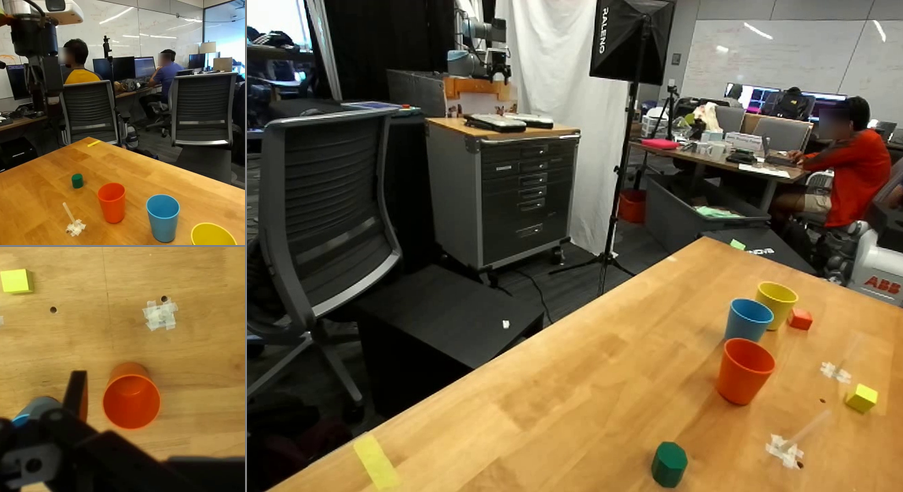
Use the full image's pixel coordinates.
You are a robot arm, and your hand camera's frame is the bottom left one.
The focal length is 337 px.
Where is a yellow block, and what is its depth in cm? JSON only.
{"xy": [14, 280], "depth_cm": 45.1}
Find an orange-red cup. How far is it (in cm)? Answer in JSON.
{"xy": [132, 406], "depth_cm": 49.4}
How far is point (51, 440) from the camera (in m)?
0.11
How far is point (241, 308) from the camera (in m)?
0.48
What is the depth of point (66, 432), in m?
0.11
